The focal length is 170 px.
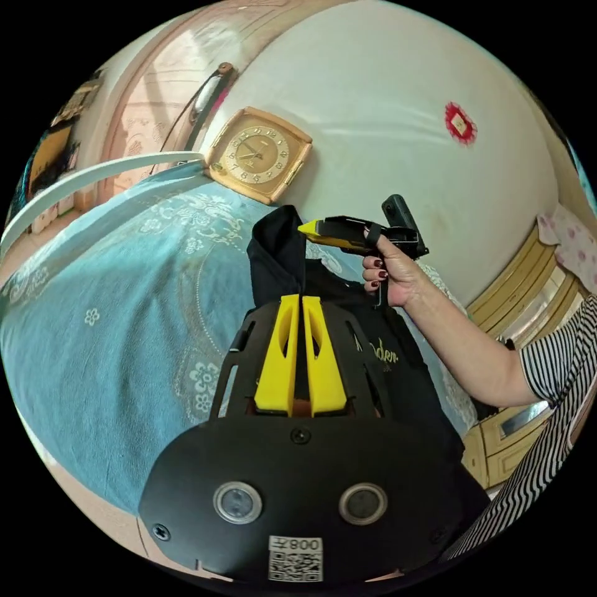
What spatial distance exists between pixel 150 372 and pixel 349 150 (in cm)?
119.2

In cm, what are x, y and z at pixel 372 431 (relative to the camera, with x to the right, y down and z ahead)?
(2.4, 4.3, 4.7)

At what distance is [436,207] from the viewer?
904 mm

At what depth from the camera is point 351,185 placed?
87.0cm

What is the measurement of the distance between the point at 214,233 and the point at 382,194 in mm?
999

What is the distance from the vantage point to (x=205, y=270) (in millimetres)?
350

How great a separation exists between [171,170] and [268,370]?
3.014ft

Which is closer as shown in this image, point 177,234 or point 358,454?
point 358,454

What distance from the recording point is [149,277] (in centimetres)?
25.0

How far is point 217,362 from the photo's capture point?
0.241m

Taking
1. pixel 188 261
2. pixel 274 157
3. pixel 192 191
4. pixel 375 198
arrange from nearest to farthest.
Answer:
pixel 188 261 → pixel 192 191 → pixel 274 157 → pixel 375 198

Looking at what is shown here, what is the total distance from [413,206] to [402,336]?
2.955 ft

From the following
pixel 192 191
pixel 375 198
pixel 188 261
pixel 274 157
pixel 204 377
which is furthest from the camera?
pixel 375 198

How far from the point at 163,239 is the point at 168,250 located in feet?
0.161

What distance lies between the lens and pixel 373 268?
9.47 inches

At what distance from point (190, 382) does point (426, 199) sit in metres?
1.461

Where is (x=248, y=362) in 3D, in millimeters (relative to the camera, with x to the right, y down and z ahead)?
(-24, 26, 75)

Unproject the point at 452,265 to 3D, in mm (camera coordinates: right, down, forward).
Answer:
(1385, -357, 1227)

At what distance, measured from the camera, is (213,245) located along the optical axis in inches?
16.30

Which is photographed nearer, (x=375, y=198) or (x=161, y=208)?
(x=161, y=208)

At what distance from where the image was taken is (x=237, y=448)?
4.2 cm

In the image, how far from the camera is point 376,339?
0.545 metres

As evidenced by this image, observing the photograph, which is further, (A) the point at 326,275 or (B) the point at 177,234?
(A) the point at 326,275
